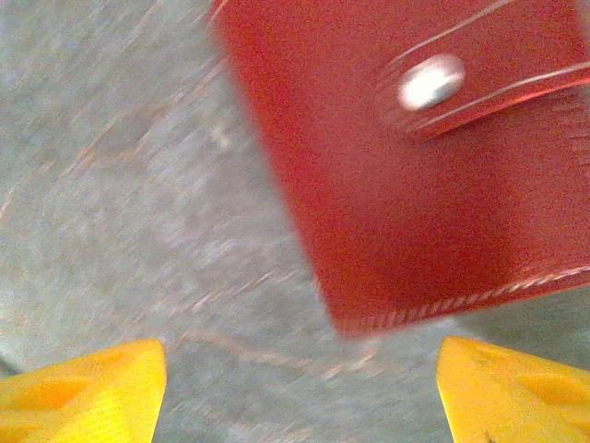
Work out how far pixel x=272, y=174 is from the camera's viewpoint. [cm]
I'd say 12.7 centimeters.
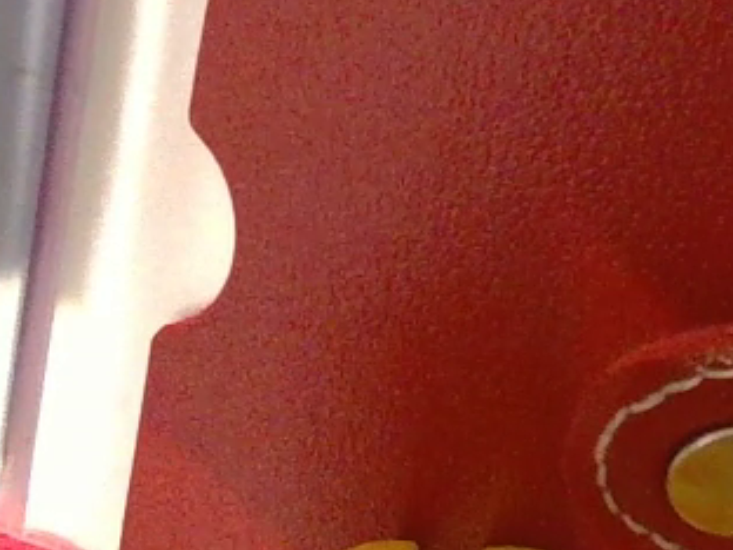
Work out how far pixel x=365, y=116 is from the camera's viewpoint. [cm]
I'd say 7.6 centimeters.
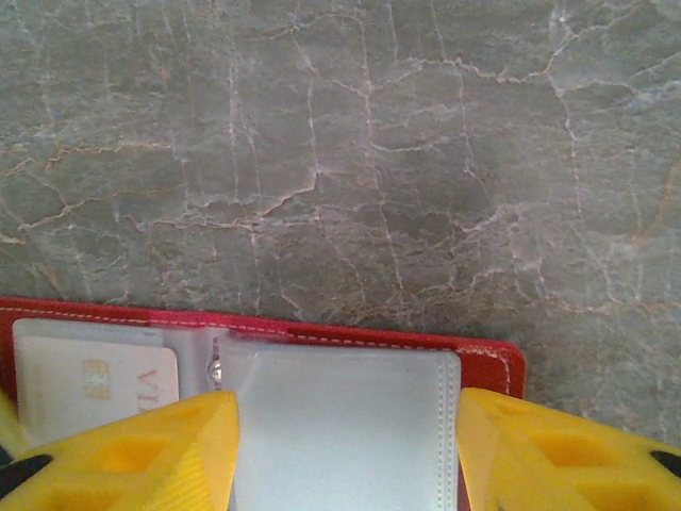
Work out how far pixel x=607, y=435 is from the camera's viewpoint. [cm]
I'd say 6.8 centimeters.
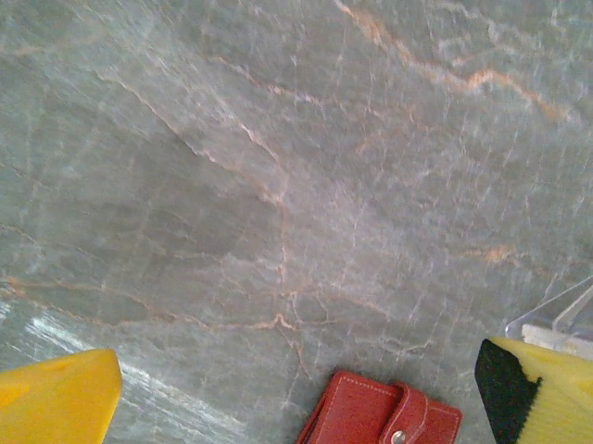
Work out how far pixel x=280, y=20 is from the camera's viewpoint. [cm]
I'd say 17.4 centimeters.
